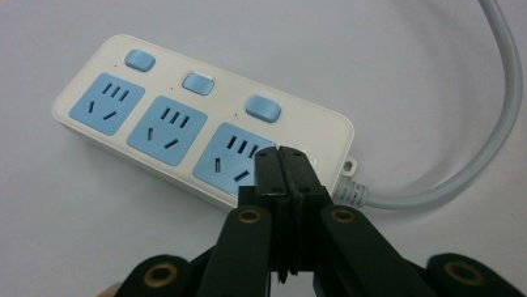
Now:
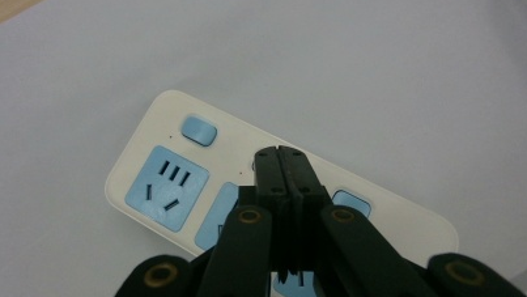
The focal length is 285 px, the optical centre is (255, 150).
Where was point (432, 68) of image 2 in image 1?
[343, 30]
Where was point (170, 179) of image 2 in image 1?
[111, 96]
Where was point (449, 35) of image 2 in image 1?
[356, 8]
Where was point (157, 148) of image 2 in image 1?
[103, 74]
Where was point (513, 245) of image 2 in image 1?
[414, 157]
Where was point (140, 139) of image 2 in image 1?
[89, 69]
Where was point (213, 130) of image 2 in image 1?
[152, 59]
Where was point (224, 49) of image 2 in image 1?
[173, 20]
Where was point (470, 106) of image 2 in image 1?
[374, 56]
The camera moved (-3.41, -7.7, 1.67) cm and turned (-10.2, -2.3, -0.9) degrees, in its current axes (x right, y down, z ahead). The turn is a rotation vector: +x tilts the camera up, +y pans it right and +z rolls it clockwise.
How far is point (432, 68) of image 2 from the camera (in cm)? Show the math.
Match in image 1: (343, 30)
Lens distortion: small
Without the rotation = (343, 30) rotated by (10.2, 2.3, 0.9) degrees = (368, -36)
Shift in y = -36 − 68 = -104 px
Pixels from centre = -36 − 150 = -186 px
Depth = (focal length × move down − pixels from centre × move ahead) / shift = (285 × (-7.7) − (-186) × 1.67) / (-104) = (-2194.5 − (-310.62)) / (-104) = -1883.88 / (-104) = 18.1 cm
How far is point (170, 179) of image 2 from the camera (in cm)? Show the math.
Match in image 1: (111, 96)
Lens distortion: small
Without the rotation = (111, 96) rotated by (10.2, 2.3, 0.9) degrees = (119, 40)
Shift in y = 40 − 179 = -139 px
Pixels from centre = 40 − 150 = -110 px
Depth = (focal length × move down − pixels from centre × move ahead) / shift = (285 × (-7.7) − (-110) × 1.67) / (-139) = (-2194.5 − (-183.7)) / (-139) = -2010.8 / (-139) = 14.5 cm
